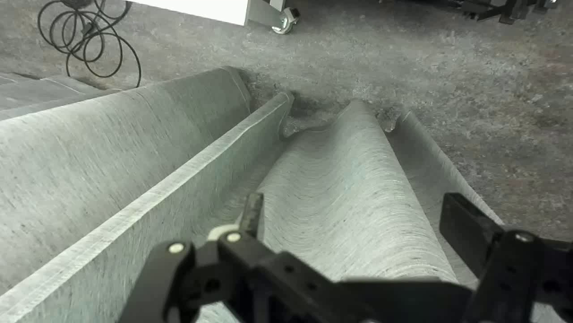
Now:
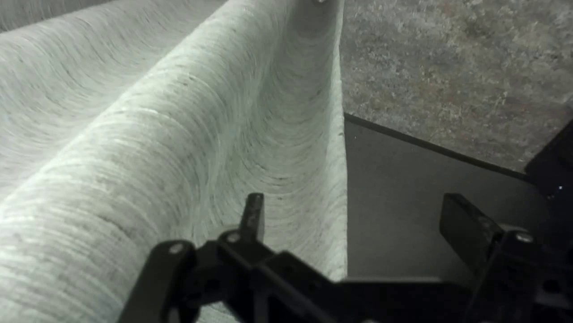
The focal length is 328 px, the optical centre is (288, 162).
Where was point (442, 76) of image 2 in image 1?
[527, 169]
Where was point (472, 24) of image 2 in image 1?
[540, 117]
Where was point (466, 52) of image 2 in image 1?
[544, 142]
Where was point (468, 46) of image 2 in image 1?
[545, 137]
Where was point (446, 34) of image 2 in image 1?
[516, 131]
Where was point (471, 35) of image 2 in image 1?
[543, 126]
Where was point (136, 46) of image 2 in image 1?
[292, 221]
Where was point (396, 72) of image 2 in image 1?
[478, 174]
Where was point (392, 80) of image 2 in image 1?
[476, 183]
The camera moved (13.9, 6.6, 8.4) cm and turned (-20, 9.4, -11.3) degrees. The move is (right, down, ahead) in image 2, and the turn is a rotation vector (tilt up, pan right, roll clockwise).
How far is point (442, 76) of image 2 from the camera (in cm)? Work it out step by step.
In image 1: (527, 169)
Lens distortion: small
Corrected for the turn = (527, 169) rotated by (20, -9.4, 11.3) degrees = (464, 96)
Parallax in x = 464 − 442 = 22 px
Pixels from centre = 464 − 288 = 176 px
Depth = (focal length × move right − pixels from centre × move ahead) / parallax = (328 × 13.9 − 176 × 8.4) / 22 = (4559.2 − 1478.4) / 22 = 3080.8 / 22 = 140.0 cm
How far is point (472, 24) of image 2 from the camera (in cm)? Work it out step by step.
In image 1: (540, 117)
Lens distortion: small
Corrected for the turn = (540, 117) rotated by (20, -9.4, 11.3) degrees = (494, 49)
Parallax in y = 49 − 24 = 25 px
Pixels from centre = 49 − 162 = -113 px
Depth = (focal length × move down − pixels from centre × move ahead) / parallax = (328 × 6.6 − (-113) × 8.4) / 25 = (2164.8 − (-949.2)) / 25 = 3114 / 25 = 124.6 cm
